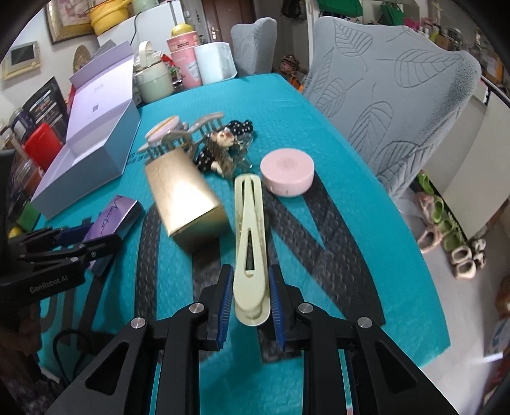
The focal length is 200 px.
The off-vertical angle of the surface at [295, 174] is 87 deg.
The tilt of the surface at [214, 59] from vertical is 3 deg.
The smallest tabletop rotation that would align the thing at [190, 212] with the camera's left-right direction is 55 deg.
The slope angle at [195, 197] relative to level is 2 deg.
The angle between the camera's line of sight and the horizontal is 52 deg.
